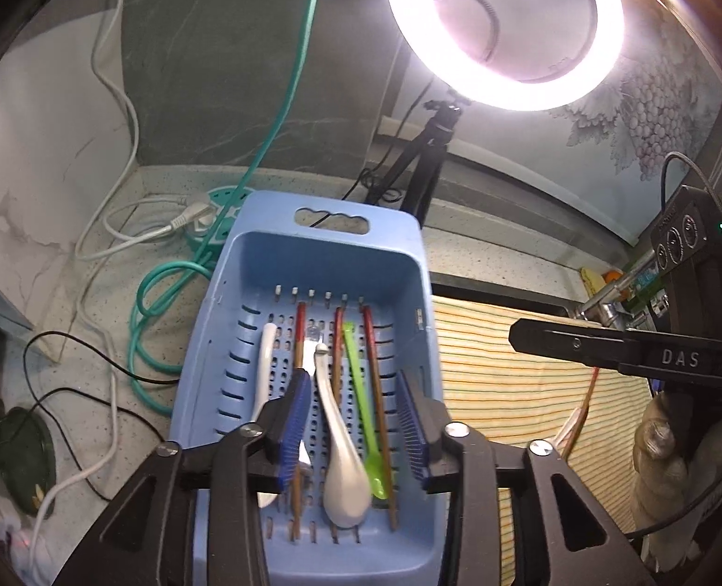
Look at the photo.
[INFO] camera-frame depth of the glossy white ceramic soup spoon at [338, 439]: 20.0 cm.
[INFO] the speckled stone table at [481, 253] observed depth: 43.8 cm.
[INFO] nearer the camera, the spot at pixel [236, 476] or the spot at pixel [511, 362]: The spot at pixel [236, 476].
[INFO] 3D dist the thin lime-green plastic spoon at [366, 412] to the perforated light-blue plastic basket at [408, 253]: 15.0 cm.
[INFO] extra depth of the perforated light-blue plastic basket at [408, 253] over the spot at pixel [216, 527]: 22.6 cm.
